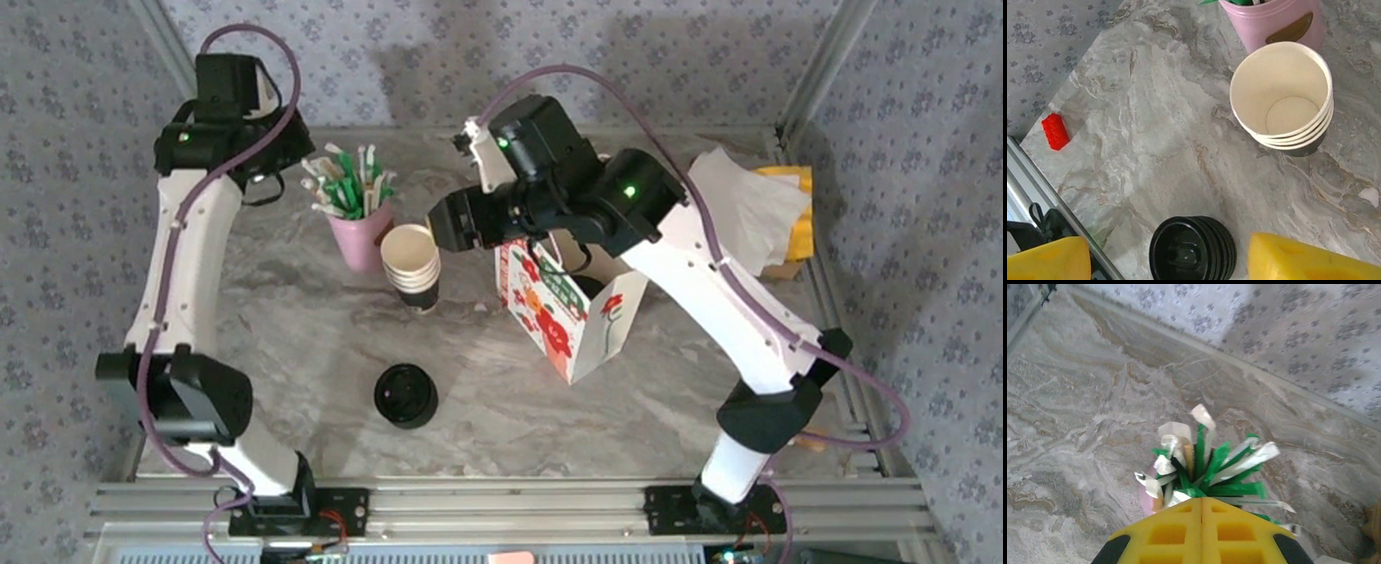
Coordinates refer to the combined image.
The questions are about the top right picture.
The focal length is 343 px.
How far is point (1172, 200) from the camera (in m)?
0.489
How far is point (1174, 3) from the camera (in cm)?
59.5
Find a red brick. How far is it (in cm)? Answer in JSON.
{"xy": [1054, 131], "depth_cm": 61.0}
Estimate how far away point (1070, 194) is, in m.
0.580
